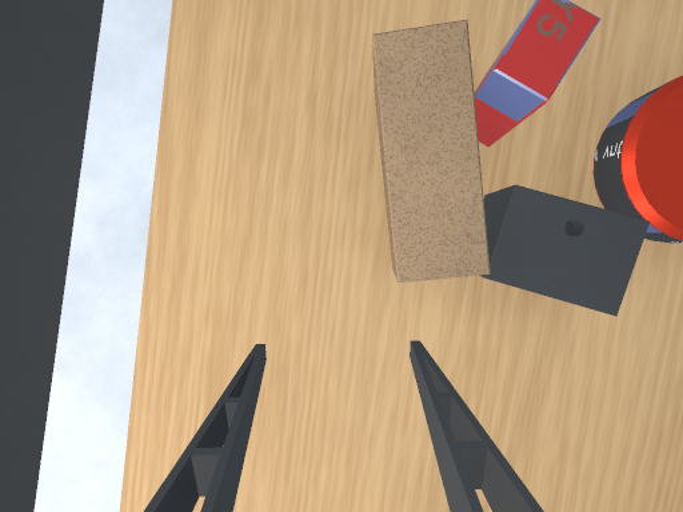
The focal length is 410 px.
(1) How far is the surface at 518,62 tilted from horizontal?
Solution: about 0 deg
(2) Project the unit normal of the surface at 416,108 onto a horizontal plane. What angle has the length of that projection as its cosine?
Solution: about 90 deg
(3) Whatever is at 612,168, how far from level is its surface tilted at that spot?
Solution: about 90 deg
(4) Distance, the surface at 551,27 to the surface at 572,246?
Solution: about 9.1 cm
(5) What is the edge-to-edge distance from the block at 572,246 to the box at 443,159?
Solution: about 0.4 cm
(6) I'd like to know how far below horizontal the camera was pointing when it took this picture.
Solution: about 84 deg
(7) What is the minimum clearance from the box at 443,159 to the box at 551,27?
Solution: about 0.5 cm
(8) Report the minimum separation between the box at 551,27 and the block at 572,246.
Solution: about 2.7 cm
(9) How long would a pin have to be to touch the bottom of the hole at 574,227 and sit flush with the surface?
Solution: about 1.0 cm
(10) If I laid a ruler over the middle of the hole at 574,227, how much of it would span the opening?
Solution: about 0.8 cm
